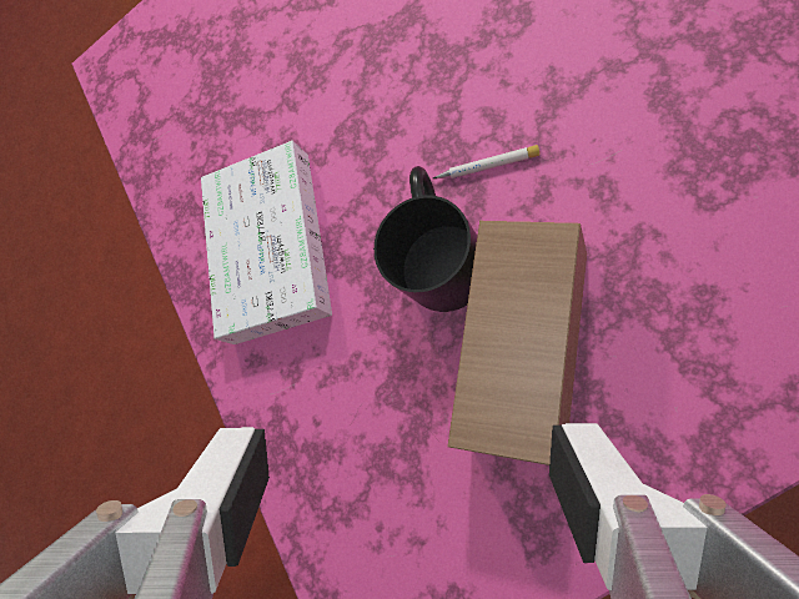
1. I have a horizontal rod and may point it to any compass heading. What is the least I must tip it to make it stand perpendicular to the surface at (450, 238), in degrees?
90
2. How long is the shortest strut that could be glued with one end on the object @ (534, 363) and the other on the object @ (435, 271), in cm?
0.4
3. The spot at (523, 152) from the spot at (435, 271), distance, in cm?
11.5
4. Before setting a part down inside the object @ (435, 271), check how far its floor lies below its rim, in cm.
5.5
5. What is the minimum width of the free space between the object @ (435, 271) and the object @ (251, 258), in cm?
6.8
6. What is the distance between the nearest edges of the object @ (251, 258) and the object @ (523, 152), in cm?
10.9
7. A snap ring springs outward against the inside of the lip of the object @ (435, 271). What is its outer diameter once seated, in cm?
6.7
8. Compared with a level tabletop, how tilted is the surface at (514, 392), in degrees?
0
